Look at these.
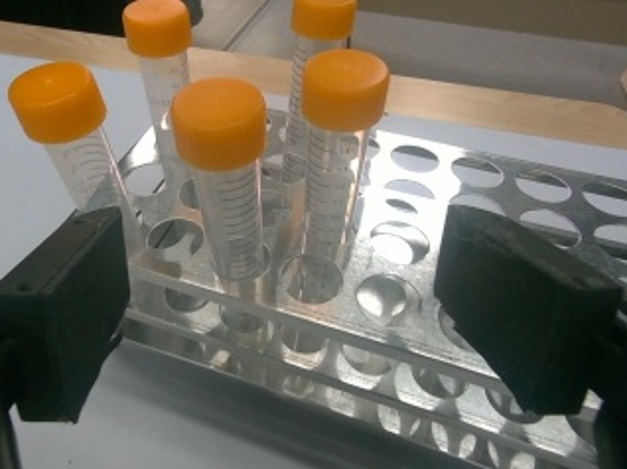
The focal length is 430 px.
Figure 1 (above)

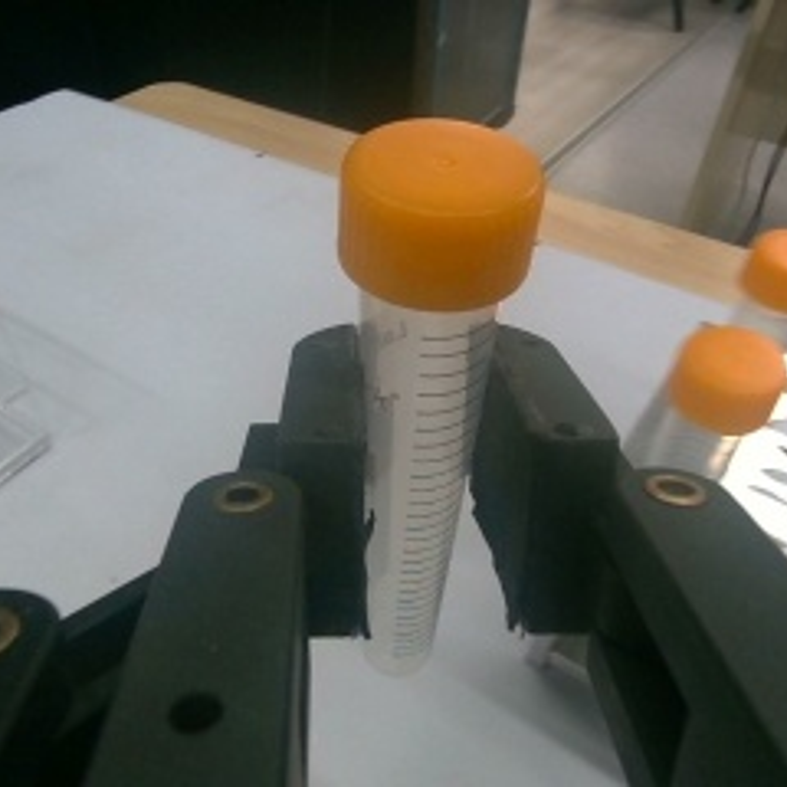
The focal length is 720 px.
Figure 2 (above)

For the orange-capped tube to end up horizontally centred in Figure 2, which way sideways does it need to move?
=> left
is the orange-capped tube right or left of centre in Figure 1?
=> left
